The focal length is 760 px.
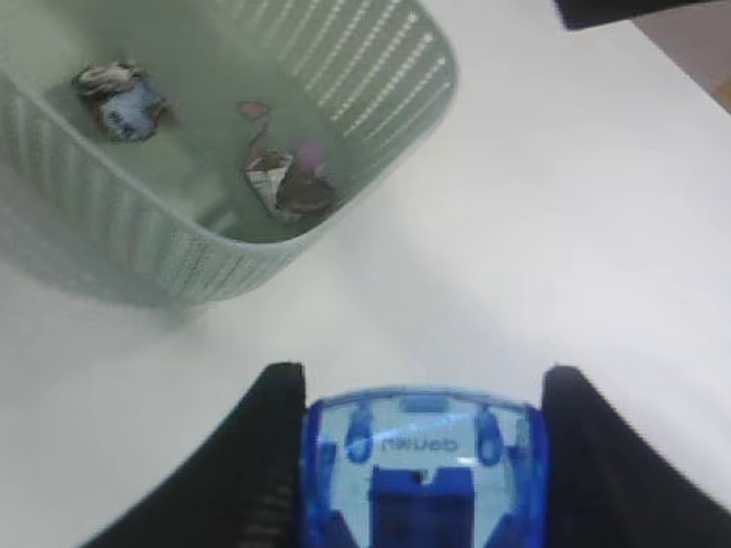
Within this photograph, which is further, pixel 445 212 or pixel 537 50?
pixel 537 50

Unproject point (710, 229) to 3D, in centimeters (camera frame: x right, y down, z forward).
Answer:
(21.7, -2.8, 47.3)

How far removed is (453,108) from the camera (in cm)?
43.3

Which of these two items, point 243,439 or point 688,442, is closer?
point 243,439

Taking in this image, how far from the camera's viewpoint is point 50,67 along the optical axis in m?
0.35

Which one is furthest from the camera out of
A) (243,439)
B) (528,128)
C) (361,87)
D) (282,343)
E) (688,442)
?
(528,128)

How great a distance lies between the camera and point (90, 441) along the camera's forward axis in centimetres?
30.0

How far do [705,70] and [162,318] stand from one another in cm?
133.6

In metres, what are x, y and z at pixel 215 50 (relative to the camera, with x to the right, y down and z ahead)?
(-0.075, -0.112, 0.383)

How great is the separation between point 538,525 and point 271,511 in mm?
35

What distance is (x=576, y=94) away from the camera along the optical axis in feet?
1.56

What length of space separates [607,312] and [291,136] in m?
0.19

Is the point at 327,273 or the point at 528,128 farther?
the point at 528,128

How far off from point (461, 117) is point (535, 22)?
0.11m

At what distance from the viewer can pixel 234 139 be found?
0.37 meters

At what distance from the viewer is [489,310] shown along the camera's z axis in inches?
15.22

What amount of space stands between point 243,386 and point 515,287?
6.01 inches

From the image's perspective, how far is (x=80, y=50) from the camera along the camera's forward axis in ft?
1.17

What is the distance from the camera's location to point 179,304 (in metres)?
0.33

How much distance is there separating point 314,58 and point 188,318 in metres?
0.14

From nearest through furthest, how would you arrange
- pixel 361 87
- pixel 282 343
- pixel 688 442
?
pixel 282 343
pixel 361 87
pixel 688 442

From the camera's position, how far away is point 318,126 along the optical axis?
1.260 ft

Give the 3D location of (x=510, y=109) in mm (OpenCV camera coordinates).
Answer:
(87, -98, 448)
